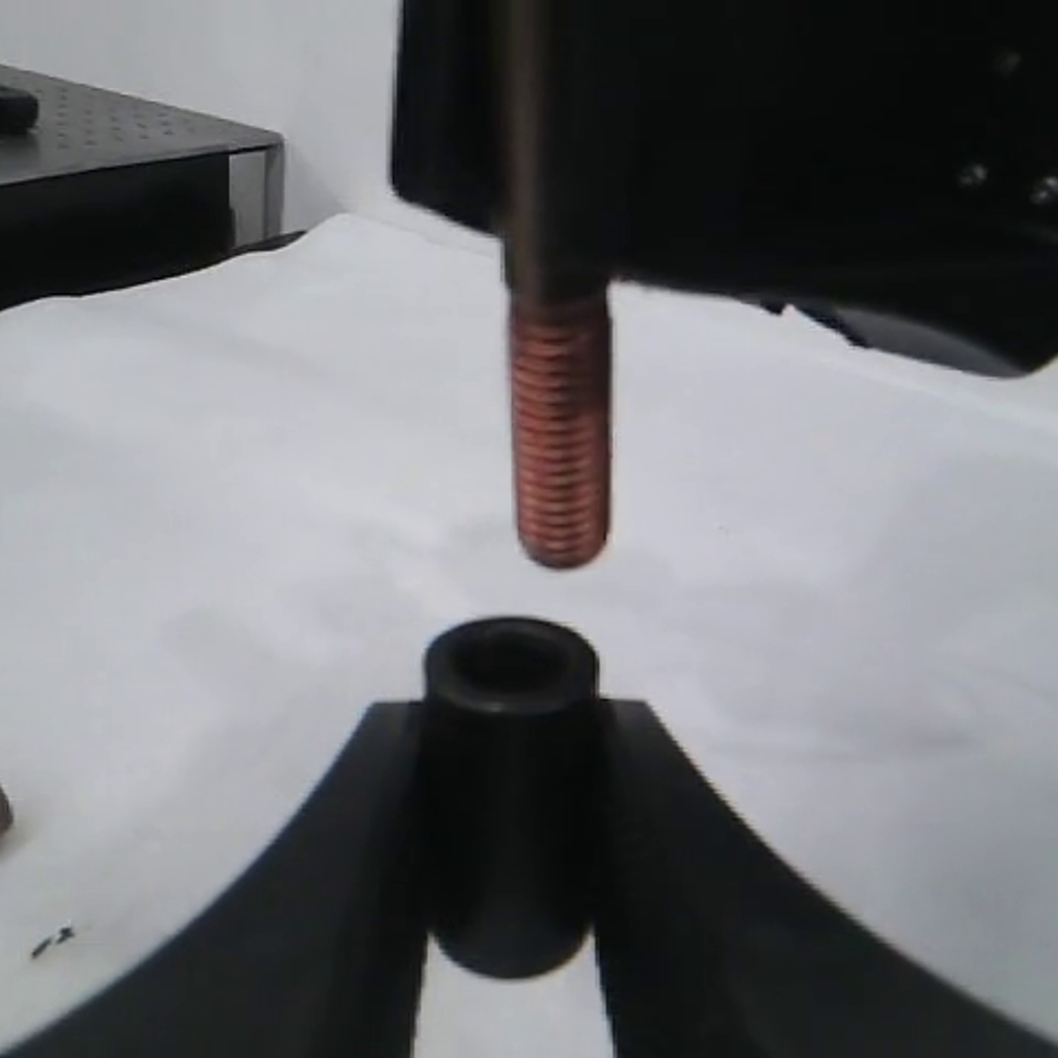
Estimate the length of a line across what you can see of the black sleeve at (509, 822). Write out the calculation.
Physical size ≈ 3.6 cm
Edge pixels: (505, 979), (515, 618)
Size in pixels = √((515 − 505)² + (979 − 618)²) = 361 px
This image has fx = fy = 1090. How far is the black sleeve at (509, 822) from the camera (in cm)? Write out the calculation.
Distance from the camera = focal length × physical size / size in pixels = 1090 × 3.6 / 361 = 10.9 cm
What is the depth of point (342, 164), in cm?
81.5
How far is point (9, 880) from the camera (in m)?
0.26
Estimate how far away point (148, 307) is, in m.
0.61
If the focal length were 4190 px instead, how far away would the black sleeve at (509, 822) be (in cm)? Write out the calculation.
Distance from the camera = focal length × physical size / size in pixels = 4190 × 3.6 / 361 = 41.8 cm
